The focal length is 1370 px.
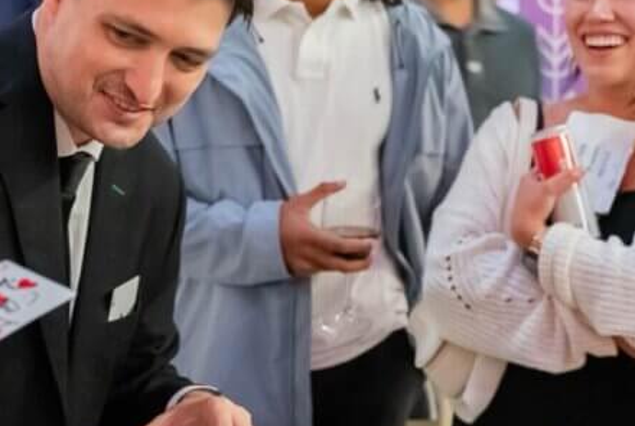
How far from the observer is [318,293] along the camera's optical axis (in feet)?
8.84

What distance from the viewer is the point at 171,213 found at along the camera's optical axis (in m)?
2.03

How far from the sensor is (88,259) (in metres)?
1.86

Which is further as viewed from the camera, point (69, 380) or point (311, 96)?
point (311, 96)

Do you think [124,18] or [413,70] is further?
[413,70]

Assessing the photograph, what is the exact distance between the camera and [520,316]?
226 cm

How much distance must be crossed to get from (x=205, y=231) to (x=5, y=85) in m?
0.80

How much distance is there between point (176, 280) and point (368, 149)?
2.42 feet

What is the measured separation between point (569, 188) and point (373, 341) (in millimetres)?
623

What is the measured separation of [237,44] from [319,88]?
0.62 ft

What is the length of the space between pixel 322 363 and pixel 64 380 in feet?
3.16

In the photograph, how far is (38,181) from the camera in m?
1.76

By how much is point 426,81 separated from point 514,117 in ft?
1.13

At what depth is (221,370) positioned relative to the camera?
102 inches

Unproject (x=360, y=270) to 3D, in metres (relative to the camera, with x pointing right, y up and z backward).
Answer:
(0.08, -0.11, -2.53)

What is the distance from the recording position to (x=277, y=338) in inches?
101

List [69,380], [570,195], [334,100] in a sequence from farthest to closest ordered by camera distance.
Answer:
1. [334,100]
2. [570,195]
3. [69,380]

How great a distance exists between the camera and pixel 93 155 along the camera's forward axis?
1.89m

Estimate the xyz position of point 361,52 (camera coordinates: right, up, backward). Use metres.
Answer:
(0.09, 0.32, -2.76)

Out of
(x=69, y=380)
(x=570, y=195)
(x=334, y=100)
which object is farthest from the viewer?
(x=334, y=100)

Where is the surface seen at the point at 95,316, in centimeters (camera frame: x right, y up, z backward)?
(-30, -14, -186)

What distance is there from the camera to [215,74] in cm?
260
